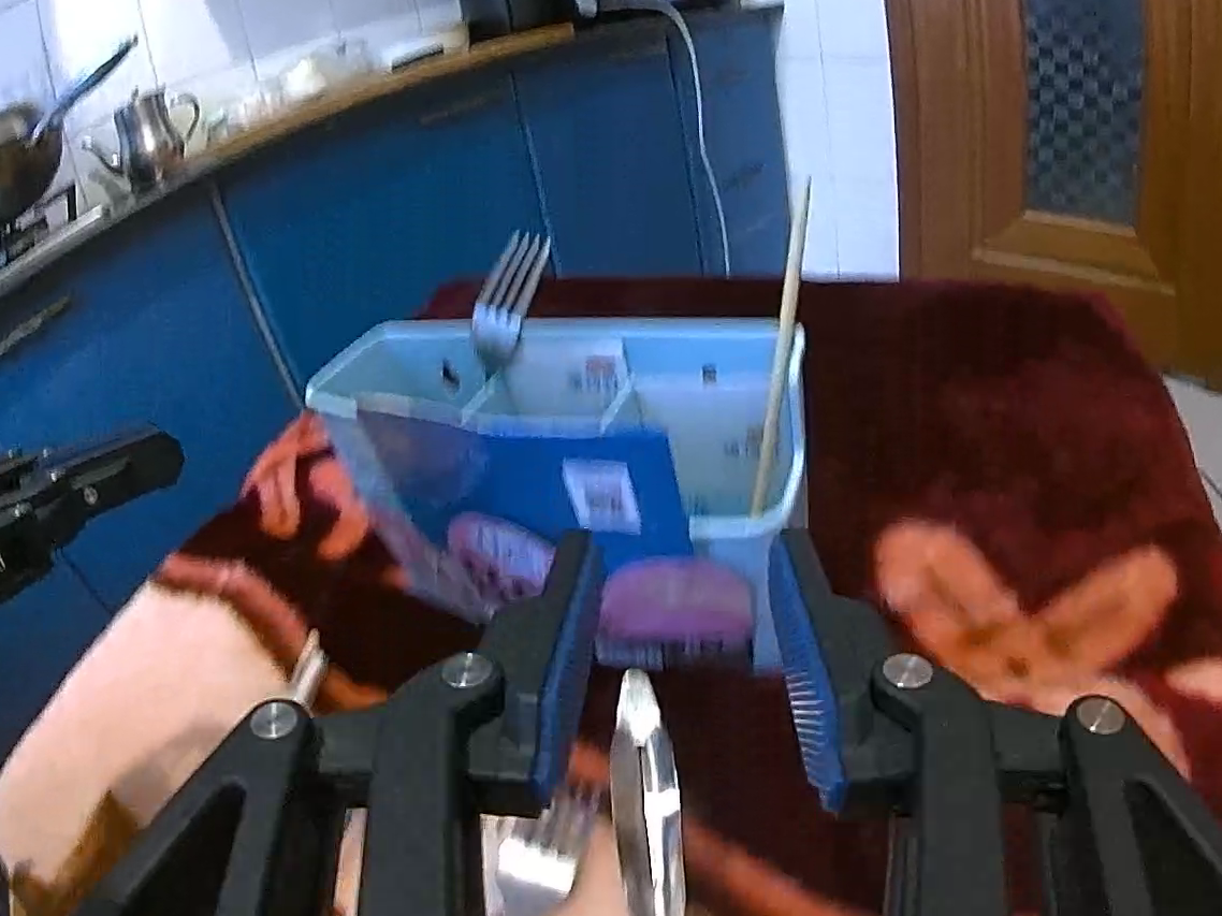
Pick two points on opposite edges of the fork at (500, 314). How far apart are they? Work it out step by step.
Physical size ≈ 5.7 cm
Opposite edges: (483, 362), (529, 233)
Size in pixels = sqrt((529 - 483)^2 + (362 - 233)^2) = 137 px
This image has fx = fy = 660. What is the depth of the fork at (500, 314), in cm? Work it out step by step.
Distance from the camera = focal length * physical size / size in pixels = 660 * 5.7 / 137 = 27.5 cm
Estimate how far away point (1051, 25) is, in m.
1.00
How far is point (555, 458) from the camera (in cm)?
18.7
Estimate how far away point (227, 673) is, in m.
0.24
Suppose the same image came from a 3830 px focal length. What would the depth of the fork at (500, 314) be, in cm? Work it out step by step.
Distance from the camera = focal length * physical size / size in pixels = 3830 * 5.7 / 137 = 159.4 cm
